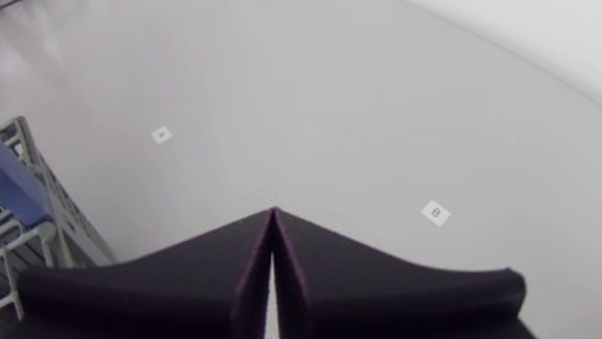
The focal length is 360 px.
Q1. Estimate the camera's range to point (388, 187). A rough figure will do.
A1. Around 0.26 m.

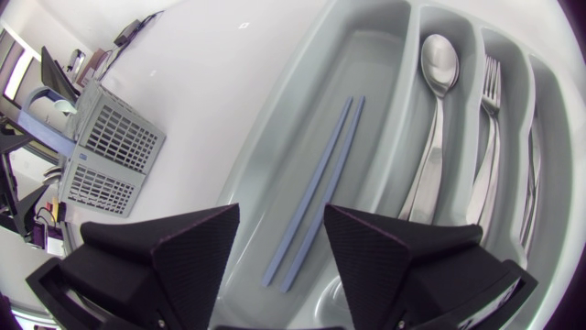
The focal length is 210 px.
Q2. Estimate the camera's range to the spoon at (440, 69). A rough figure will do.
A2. Around 0.14 m.

